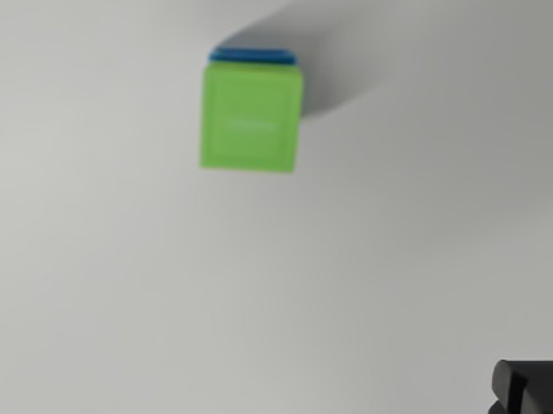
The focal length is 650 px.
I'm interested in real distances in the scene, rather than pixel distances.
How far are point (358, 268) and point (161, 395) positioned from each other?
7.38 inches

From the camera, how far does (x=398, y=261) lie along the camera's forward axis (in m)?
0.497

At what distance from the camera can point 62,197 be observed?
1.547 ft

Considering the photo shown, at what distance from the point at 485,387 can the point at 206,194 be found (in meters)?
0.269

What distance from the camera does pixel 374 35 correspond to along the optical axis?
1.467 feet

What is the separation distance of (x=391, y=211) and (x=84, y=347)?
258 mm

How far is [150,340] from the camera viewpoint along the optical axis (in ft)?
1.667

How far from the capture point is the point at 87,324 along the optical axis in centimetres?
50.2

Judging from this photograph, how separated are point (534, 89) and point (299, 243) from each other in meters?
0.195

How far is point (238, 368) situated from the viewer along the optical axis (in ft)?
1.701

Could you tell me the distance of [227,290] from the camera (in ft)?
1.634

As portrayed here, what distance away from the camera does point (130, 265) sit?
0.489 m

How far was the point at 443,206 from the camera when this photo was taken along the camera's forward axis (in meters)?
0.485

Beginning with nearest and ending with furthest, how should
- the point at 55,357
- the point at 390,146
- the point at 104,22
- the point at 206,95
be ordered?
the point at 206,95, the point at 104,22, the point at 390,146, the point at 55,357

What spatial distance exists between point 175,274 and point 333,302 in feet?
0.401

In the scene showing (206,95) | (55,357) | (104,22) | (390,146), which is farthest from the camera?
(55,357)

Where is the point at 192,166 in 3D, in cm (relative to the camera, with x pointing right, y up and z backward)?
(-6.1, 2.9, -46.8)

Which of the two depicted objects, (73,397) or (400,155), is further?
(73,397)

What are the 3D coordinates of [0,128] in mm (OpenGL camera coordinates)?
(-195, 55, -455)

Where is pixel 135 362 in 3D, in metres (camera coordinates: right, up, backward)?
(-0.111, -0.123, -0.513)

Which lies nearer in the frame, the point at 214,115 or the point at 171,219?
the point at 214,115

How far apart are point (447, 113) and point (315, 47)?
0.104m
